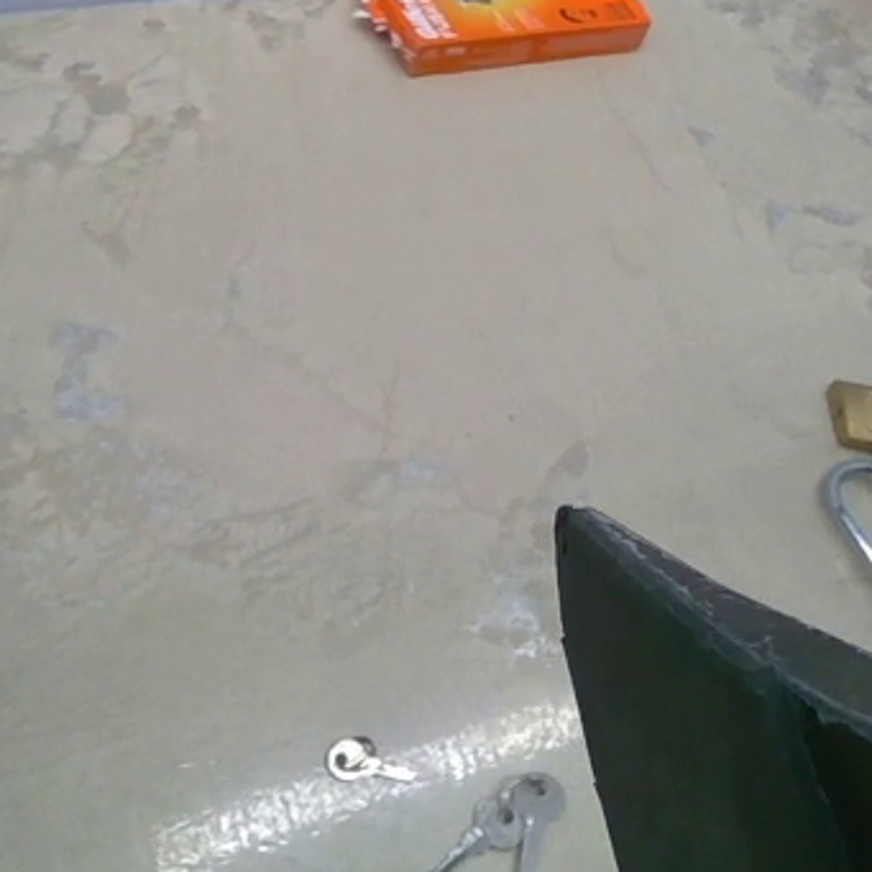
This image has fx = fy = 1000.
If the gripper sweeps from the far left of the camera view to the far right, does it pass the small key near column 494, row 824 after or before passing its current position?
=> After.
From the camera's perspective, should a hand pushing the small key near column 494, row 824 sideways away from the gripper start on its right or left side?
=> Left.
